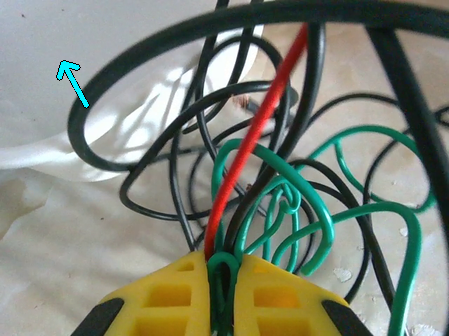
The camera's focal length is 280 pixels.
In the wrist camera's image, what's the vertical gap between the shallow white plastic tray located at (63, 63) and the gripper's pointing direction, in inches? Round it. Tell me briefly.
Target offset 2 inches up.
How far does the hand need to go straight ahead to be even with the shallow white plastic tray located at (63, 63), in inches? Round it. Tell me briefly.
4 inches or so.
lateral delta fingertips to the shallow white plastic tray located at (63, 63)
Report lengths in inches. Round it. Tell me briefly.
4 inches to the left.
